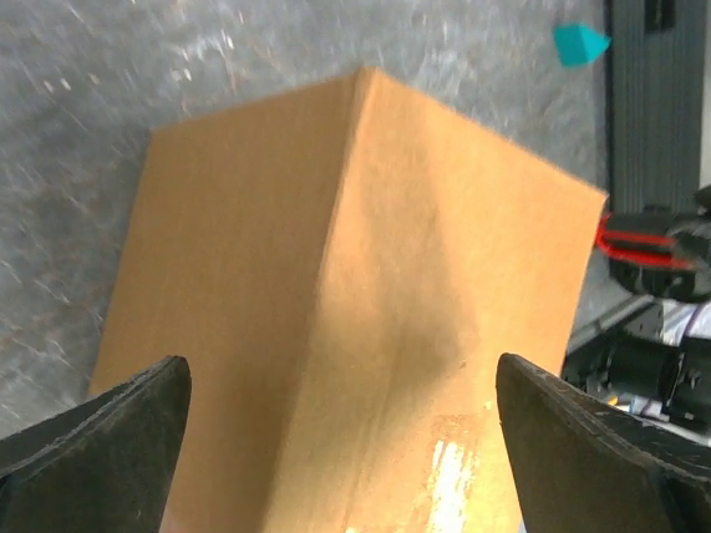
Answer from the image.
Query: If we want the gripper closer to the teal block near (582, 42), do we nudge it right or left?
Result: Right
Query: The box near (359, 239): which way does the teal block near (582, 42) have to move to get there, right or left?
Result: Left
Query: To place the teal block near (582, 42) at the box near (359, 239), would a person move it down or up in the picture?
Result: Down
